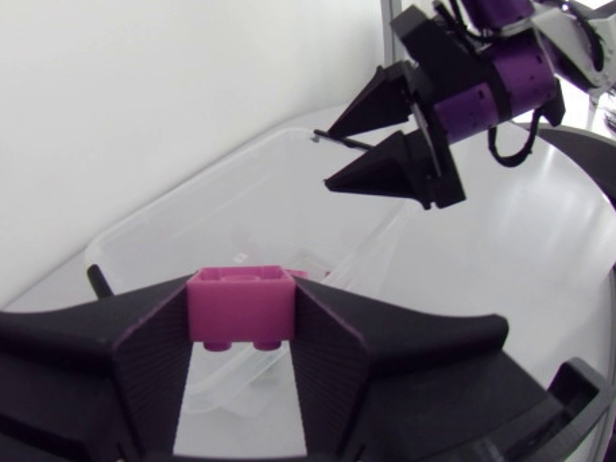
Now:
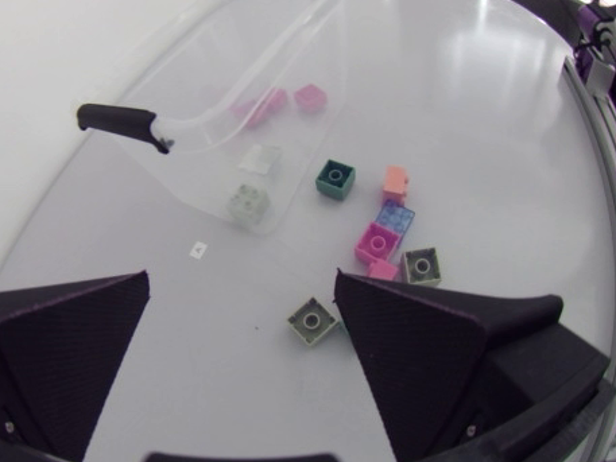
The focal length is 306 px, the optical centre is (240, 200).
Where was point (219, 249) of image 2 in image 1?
[195, 412]
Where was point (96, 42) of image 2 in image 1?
[154, 128]
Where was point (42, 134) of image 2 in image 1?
[75, 205]
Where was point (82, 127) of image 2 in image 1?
[89, 283]
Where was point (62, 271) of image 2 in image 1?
hidden
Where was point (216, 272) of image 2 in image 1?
[185, 431]
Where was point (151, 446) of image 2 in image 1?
out of view
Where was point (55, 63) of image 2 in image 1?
[107, 140]
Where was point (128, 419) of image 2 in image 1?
out of view
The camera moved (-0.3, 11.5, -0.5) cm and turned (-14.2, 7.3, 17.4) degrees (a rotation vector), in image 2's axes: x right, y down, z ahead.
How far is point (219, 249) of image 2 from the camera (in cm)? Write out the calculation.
In image 1: (195, 412)
Lens distortion: too large to triangulate
Depth by eye ≈ 31.9 cm
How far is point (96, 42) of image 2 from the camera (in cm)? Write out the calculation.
In image 1: (154, 128)
Lens distortion: too large to triangulate
Depth by eye ≈ 51.8 cm
